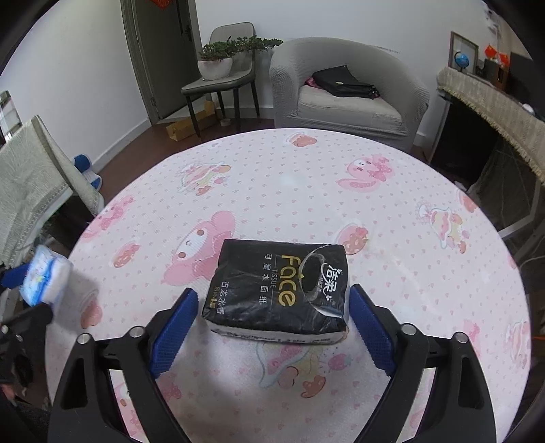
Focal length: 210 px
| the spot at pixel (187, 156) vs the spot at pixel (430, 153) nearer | The spot at pixel (187, 156) |
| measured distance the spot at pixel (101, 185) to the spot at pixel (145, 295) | 168.5 centimetres |
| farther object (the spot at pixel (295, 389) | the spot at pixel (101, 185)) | The spot at pixel (101, 185) |
